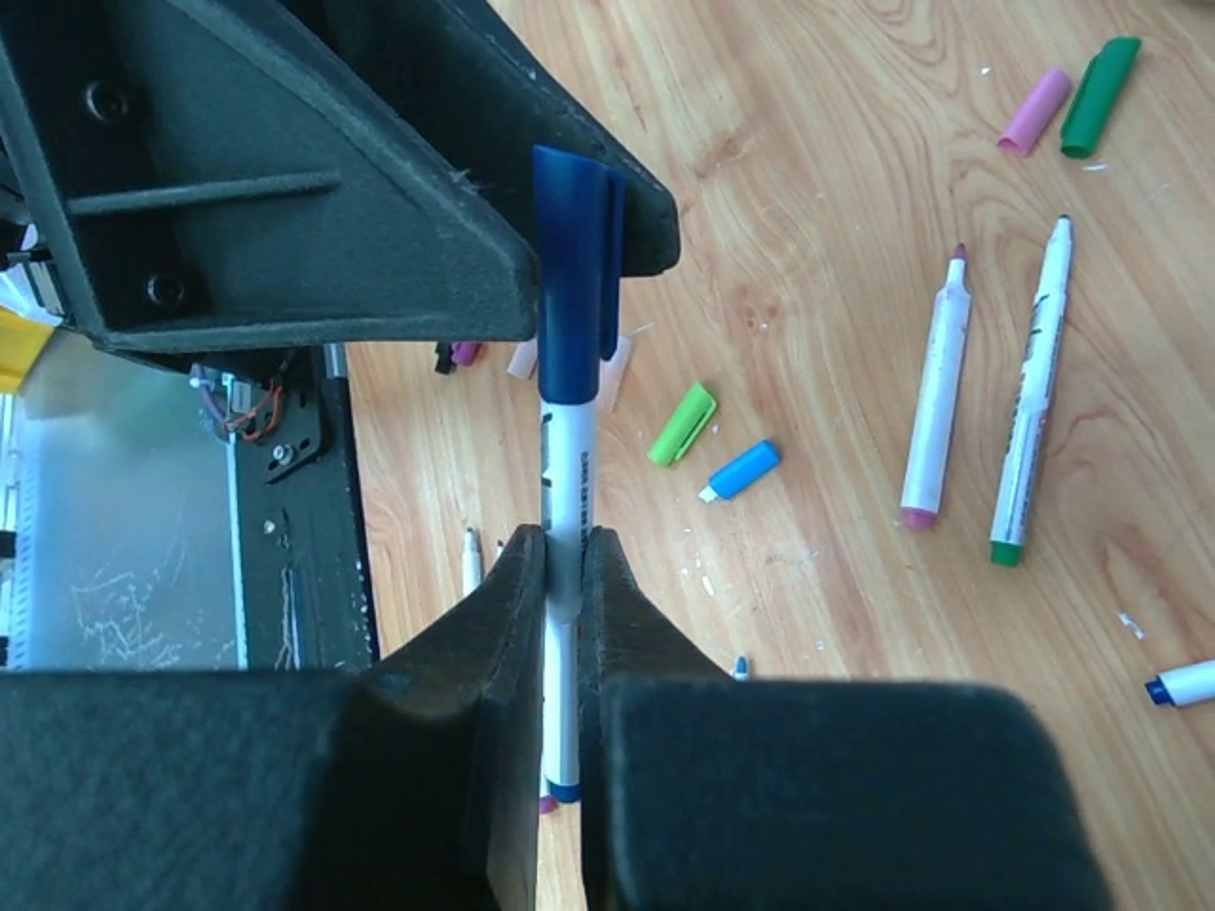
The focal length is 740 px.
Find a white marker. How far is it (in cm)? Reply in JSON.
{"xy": [952, 312], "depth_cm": 27.9}
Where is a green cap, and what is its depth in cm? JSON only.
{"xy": [1107, 71], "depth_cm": 26.5}
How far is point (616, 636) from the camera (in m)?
0.089
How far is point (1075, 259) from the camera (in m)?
0.268
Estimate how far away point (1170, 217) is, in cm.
25.4
